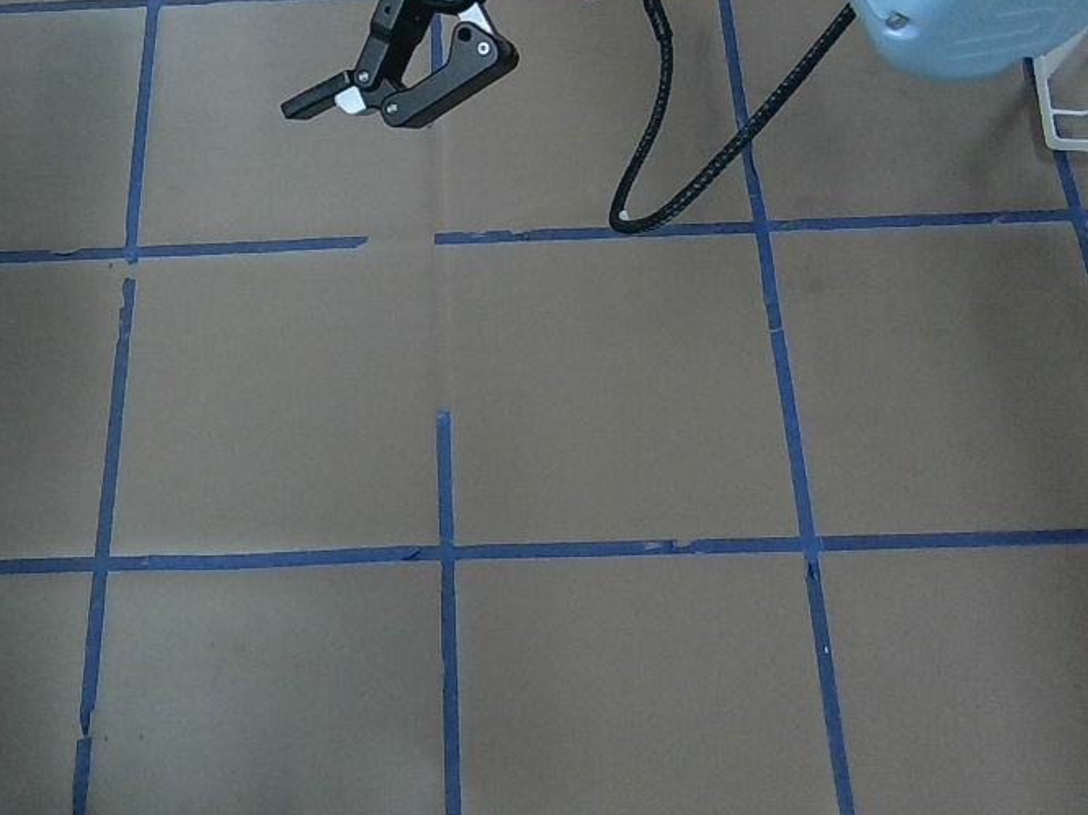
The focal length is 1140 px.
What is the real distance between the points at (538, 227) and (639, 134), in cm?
11.8
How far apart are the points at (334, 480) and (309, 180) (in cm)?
24.3
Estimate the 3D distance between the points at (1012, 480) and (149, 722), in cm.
60.6
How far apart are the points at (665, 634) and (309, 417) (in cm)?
28.7
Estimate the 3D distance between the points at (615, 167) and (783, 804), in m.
0.458
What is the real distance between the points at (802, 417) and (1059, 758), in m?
0.257
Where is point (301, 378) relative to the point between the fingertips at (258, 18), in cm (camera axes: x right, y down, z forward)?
-1.2, 19.8, 31.9
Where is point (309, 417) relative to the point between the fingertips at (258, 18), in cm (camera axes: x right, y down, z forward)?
-0.5, 22.6, 30.9
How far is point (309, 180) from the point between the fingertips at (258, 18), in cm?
39.0
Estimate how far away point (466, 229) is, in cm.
88.9
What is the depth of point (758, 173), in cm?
89.5
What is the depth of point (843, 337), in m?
0.835
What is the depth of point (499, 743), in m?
0.731
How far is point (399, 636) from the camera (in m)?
0.766
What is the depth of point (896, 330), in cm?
83.3
